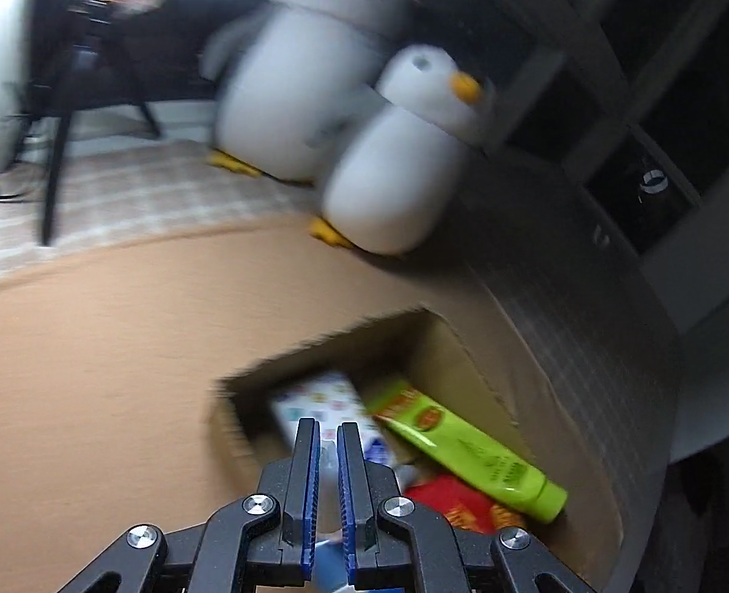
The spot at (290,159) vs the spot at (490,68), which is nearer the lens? the spot at (290,159)
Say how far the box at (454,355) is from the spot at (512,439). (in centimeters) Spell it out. nine centimetres
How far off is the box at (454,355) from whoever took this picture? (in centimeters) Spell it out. thirty-one centimetres
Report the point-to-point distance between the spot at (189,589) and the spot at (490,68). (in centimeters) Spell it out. ninety-five centimetres
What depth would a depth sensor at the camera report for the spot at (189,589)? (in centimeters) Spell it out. four centimetres
